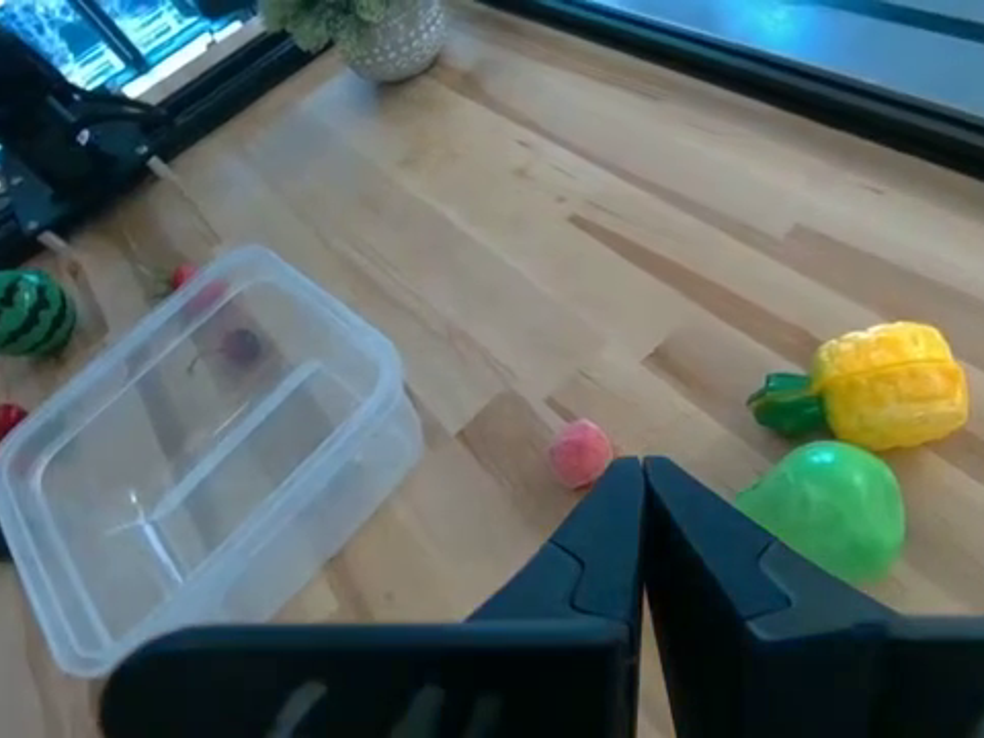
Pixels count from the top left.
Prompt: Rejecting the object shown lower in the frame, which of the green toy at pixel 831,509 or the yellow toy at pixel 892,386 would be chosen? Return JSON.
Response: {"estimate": "the yellow toy"}

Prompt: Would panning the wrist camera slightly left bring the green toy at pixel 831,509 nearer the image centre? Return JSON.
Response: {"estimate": "no"}

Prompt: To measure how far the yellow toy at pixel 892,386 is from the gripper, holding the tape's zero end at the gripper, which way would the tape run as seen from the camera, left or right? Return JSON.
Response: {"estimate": "right"}

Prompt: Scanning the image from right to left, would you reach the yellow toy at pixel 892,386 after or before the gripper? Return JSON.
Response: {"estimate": "before"}

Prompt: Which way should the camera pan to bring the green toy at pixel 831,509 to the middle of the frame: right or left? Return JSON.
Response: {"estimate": "right"}

